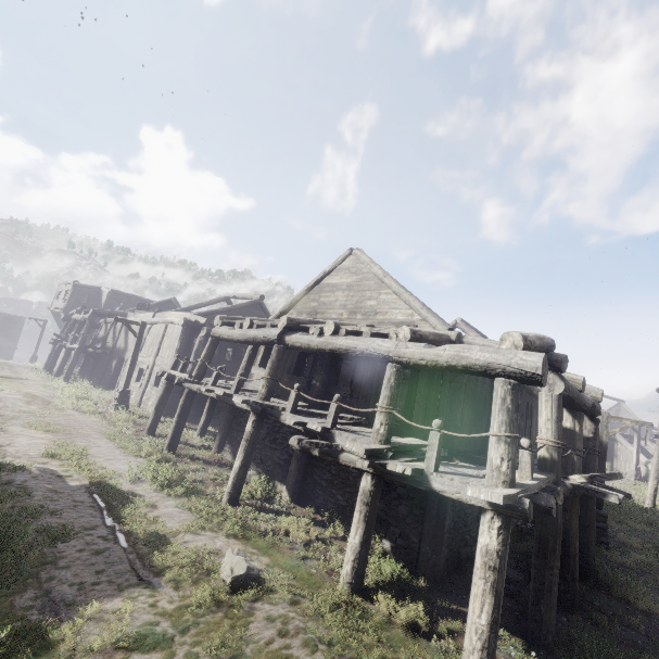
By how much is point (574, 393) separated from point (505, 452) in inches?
153

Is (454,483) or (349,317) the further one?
(349,317)

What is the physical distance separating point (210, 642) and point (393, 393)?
16.4ft

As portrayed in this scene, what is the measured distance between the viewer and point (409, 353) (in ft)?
24.6

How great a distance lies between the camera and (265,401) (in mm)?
10195

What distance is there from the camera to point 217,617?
5187mm

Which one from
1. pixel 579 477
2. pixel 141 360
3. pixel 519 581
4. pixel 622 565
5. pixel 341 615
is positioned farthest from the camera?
pixel 141 360

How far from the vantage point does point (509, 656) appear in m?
6.01

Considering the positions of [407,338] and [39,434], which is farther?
[39,434]

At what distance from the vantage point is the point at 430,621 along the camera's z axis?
21.3ft

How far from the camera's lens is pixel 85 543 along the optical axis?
20.6 feet

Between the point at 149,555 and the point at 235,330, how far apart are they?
7.61 meters

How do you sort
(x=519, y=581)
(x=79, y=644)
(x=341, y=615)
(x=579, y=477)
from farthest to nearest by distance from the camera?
(x=519, y=581), (x=579, y=477), (x=341, y=615), (x=79, y=644)

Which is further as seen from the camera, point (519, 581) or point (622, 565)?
point (622, 565)

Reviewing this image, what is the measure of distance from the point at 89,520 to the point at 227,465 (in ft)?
20.2

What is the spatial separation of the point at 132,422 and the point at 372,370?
38.5ft

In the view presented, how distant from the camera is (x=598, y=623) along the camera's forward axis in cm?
748

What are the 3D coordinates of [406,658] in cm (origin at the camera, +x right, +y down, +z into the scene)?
(113, 481, 513)

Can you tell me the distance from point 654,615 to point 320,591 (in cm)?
832

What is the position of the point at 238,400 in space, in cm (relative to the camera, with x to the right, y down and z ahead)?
(-254, 197, 968)

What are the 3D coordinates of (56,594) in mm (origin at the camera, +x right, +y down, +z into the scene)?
(-3882, 3778, 4958)

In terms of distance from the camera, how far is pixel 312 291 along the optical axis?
14394 millimetres

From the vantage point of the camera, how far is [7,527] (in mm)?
6300
